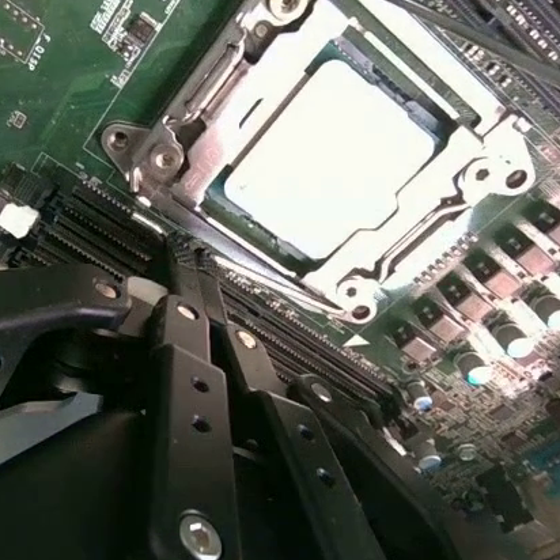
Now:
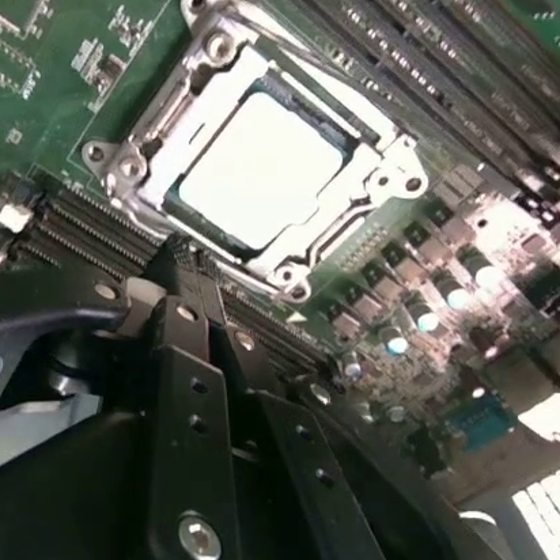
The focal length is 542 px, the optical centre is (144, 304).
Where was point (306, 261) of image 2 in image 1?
[376, 275]
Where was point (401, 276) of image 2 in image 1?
[491, 292]
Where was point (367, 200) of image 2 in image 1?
[458, 199]
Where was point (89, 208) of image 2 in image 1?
[109, 209]
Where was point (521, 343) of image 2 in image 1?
out of view
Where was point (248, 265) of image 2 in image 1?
[304, 279]
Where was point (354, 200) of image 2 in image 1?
[442, 199]
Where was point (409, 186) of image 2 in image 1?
[510, 182]
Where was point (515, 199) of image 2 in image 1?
out of view
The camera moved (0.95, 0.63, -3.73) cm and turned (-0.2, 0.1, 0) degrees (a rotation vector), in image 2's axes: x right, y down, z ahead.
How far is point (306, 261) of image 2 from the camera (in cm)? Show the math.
In image 1: (376, 275)
Lens distortion: small
Without the rotation = (376, 275) rotated by (0.2, -0.1, 0) degrees = (375, 273)
Parallax in x = 375 − 306 = 69 px
Pixels from centre = 375 − 144 = 231 px
Depth = (focal length × move right − pixels from centre × move ahead) ÷ parallax = (542 × 0.95 − 231 × (-3.73)) ÷ 69 = (514.9 − (-861.63)) ÷ 69 = 1376.53 ÷ 69 = 19.9 cm
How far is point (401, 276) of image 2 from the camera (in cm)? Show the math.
In image 1: (491, 292)
Lens distortion: small
Without the rotation = (491, 292) rotated by (0.2, -0.1, 0) degrees = (490, 290)
Parallax in x = 490 − 401 = 89 px
Pixels from centre = 490 − 144 = 346 px
Depth = (focal length × move right − pixels from centre × move ahead) ÷ parallax = (542 × 0.95 − 346 × (-3.73)) ÷ 89 = (514.9 − (-1290.58)) ÷ 89 = 1805.48 ÷ 89 = 20.3 cm
